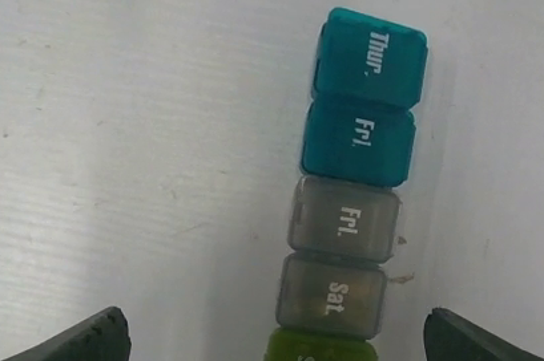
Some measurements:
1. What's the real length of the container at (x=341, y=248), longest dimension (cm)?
Measured along its longest side, the container at (x=341, y=248) is about 3.9 centimetres.
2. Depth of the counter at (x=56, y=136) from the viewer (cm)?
Measured from the camera, the counter at (x=56, y=136) is 20.1 centimetres away.
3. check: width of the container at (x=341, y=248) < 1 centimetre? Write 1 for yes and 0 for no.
0
